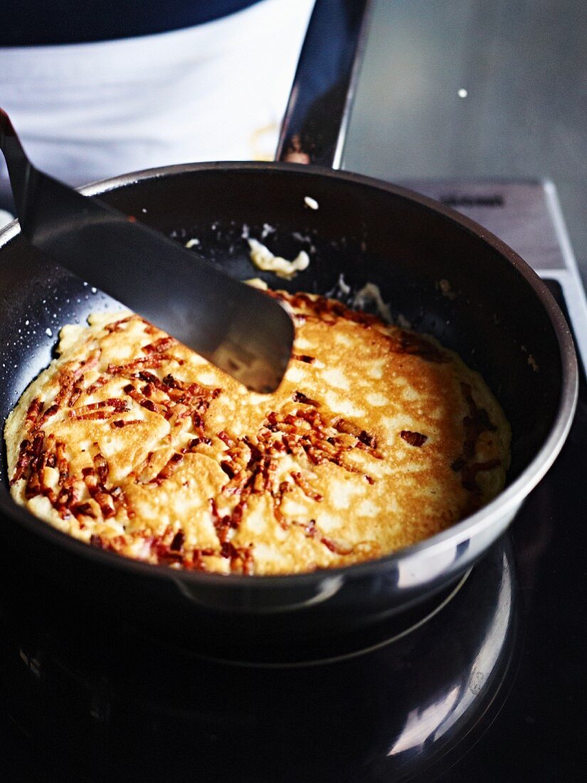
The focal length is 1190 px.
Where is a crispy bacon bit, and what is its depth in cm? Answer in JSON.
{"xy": [99, 408], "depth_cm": 55.5}
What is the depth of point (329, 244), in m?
0.618
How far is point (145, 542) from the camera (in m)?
0.495
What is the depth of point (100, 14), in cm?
68.5
